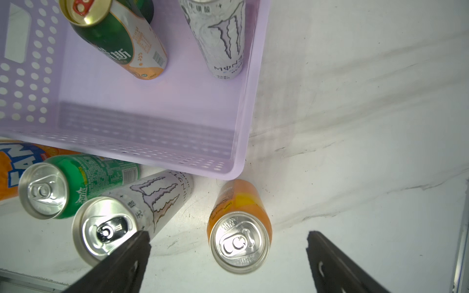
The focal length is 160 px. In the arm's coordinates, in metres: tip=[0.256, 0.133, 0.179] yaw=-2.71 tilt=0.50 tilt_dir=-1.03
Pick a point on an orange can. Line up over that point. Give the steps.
Orange can: at (240, 226)
Where the gripper would land: (233, 207)
Offset right in the picture: about 0.006 m
Offset up in the picture: about -0.015 m
Picture right, in the arm's axes = (cos(yaw), sin(yaw)) = (cos(-2.71), sin(-2.71)) = (-0.908, -0.418)
Picture up, in the arm's axes = (-sin(yaw), cos(yaw)) = (0.418, -0.908)
Move = offset right * picture right + offset up * picture up = 0.006 * (-0.908, -0.418) + (-0.015) * (0.418, -0.908) = (-0.012, 0.011) m
New position = tip + move = (0.256, 0.133) + (-0.012, 0.011) = (0.244, 0.144) m
Length of the move = sqrt((-0.012)^2 + 0.011^2) = 0.016 m
Lined up before the move (within 0.02 m)? 0.016 < 0.02, so yes
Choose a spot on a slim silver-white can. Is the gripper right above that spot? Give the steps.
Slim silver-white can: at (215, 18)
Where the gripper would land: (233, 207)
Offset right in the picture: about -0.014 m
Offset up in the picture: about 0.147 m
Picture right, in the arm's axes = (cos(yaw), sin(yaw)) = (cos(-2.71), sin(-2.71)) = (-0.908, -0.418)
Picture up, in the arm's axes = (-sin(yaw), cos(yaw)) = (0.418, -0.908)
Move = offset right * picture right + offset up * picture up = -0.014 * (-0.908, -0.418) + 0.147 * (0.418, -0.908) = (0.074, -0.128) m
New position = tip + move = (0.256, 0.133) + (0.074, -0.128) = (0.330, 0.005) m
Length of the move = sqrt(0.074^2 + (-0.128)^2) = 0.148 m
Lined up (within 0.02 m)? 0.148 >= 0.02, so no
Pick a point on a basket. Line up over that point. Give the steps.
Basket: at (175, 121)
Where the gripper would land: (233, 207)
Offset right in the picture: about -0.099 m
Offset up in the picture: about 0.094 m
Picture right, in the arm's axes = (cos(yaw), sin(yaw)) = (cos(-2.71), sin(-2.71)) = (-0.908, -0.418)
Picture up, in the arm's axes = (-sin(yaw), cos(yaw)) = (0.418, -0.908)
Move = offset right * picture right + offset up * picture up = -0.099 * (-0.908, -0.418) + 0.094 * (0.418, -0.908) = (0.129, -0.044) m
New position = tip + move = (0.256, 0.133) + (0.129, -0.044) = (0.385, 0.089) m
Length of the move = sqrt(0.129^2 + (-0.044)^2) = 0.136 m
Lined up before the move (within 0.02 m)? 0.136 >= 0.02, so no
